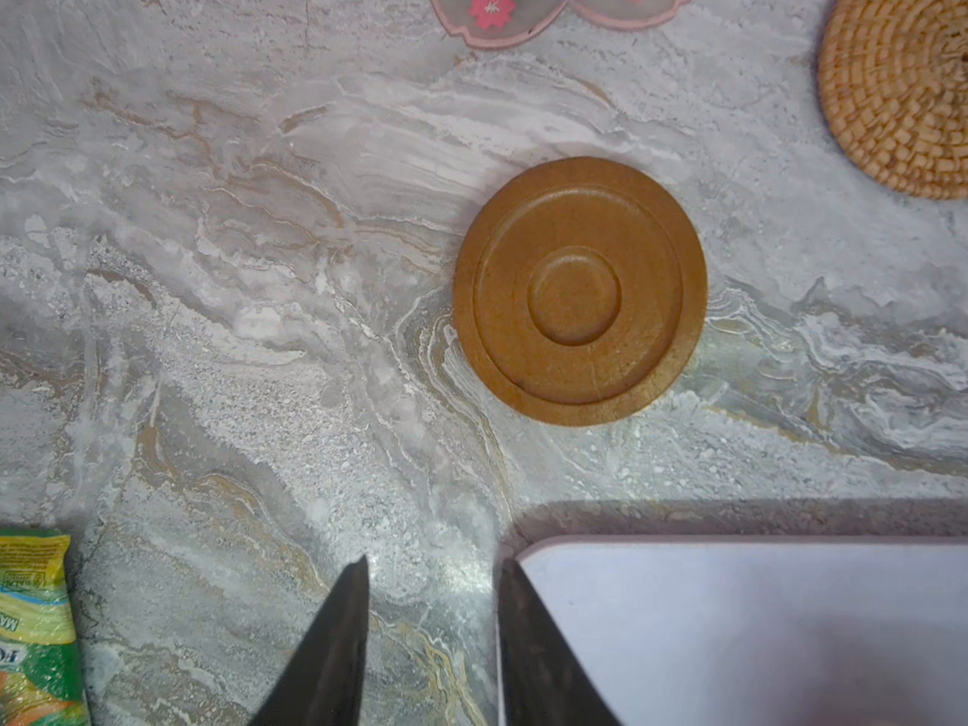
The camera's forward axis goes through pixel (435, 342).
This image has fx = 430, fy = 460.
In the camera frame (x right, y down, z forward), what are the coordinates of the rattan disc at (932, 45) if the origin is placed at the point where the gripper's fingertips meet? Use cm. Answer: 20.3, -16.2, 7.7
